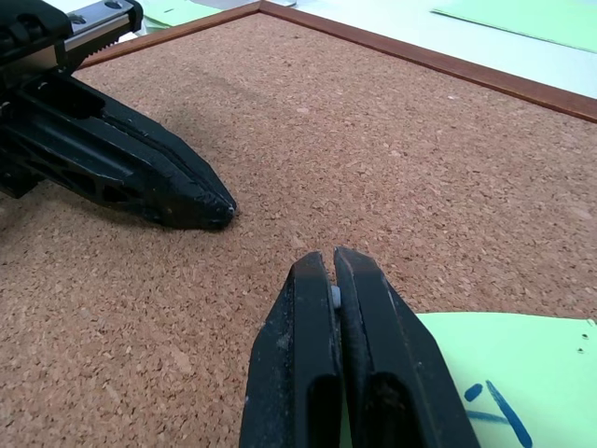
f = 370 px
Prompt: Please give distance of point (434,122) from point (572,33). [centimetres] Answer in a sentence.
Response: The 3D distance between point (434,122) and point (572,33) comes to 18.2 cm.

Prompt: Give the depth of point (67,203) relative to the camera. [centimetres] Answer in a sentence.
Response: Measured from the camera, point (67,203) is 14.0 cm away.

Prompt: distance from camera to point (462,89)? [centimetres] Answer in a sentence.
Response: The estimated depth of point (462,89) from the camera is 18.9 cm.

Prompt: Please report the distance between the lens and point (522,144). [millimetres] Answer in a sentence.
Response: Point (522,144) lies at roughly 153 mm from the camera.

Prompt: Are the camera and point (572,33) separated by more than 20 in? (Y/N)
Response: N

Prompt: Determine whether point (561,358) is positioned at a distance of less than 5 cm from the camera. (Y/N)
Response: N

